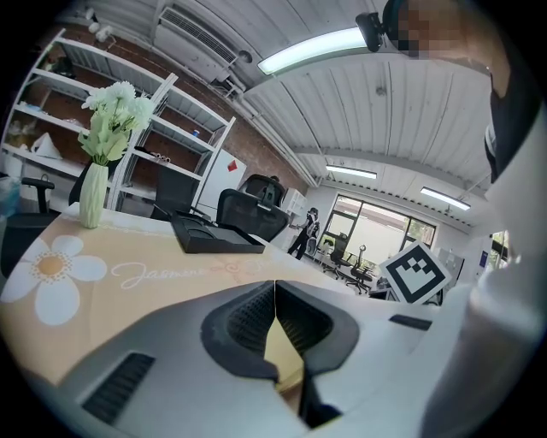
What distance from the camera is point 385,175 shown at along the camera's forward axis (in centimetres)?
246.3

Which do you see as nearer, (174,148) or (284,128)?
(174,148)

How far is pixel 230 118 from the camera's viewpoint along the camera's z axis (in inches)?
80.27

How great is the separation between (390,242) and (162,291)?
462.9 centimetres

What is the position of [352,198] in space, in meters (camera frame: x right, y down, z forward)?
(2.659, -0.666, 3.903)

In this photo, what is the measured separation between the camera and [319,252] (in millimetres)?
4059

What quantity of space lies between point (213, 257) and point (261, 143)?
305.4 centimetres

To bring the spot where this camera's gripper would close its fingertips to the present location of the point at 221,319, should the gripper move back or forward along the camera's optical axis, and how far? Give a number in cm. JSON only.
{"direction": "back", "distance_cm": 5.0}

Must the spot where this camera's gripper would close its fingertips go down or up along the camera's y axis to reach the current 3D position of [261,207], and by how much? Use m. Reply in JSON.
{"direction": "up", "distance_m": 0.117}

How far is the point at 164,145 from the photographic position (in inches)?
56.24

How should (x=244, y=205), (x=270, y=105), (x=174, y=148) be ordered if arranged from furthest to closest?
(x=270, y=105)
(x=174, y=148)
(x=244, y=205)

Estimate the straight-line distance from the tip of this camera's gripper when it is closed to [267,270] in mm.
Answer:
293

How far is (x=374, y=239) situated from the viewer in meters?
3.27

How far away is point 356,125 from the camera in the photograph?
1672 mm

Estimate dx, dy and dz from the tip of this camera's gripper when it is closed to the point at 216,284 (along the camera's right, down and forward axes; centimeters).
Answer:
(-11.6, 7.4, 10.9)

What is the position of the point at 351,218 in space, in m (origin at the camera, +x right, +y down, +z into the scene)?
(2.565, 0.022, 3.837)

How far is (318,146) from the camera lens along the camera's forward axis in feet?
8.33

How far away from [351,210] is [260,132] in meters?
3.59

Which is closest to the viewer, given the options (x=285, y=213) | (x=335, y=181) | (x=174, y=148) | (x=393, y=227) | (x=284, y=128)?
(x=285, y=213)

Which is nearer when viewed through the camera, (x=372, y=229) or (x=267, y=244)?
(x=267, y=244)

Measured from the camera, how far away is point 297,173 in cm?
409.4

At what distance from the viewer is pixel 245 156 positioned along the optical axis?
2574 mm

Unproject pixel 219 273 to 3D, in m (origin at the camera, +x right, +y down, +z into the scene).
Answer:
(-0.118, 0.122, 0.259)

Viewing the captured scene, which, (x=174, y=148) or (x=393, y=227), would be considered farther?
(x=393, y=227)

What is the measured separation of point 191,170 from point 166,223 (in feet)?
6.47

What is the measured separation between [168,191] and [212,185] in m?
0.69

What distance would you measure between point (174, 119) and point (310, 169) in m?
4.00
